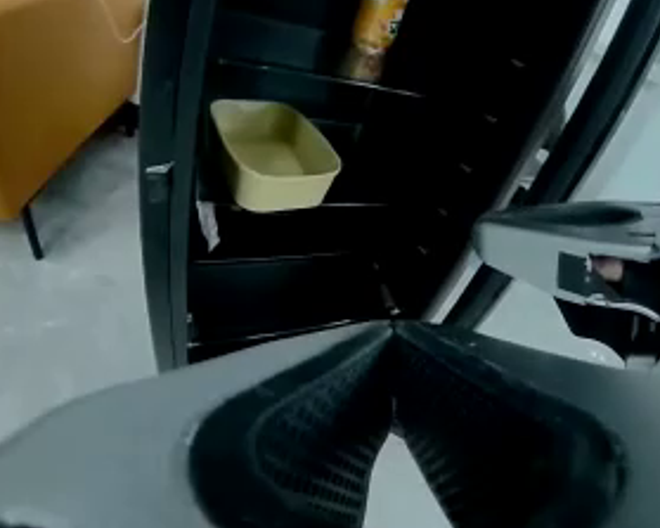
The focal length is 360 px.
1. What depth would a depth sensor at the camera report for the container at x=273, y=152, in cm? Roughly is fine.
approx. 41 centimetres
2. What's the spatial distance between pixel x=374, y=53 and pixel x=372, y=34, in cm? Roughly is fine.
approx. 3 centimetres
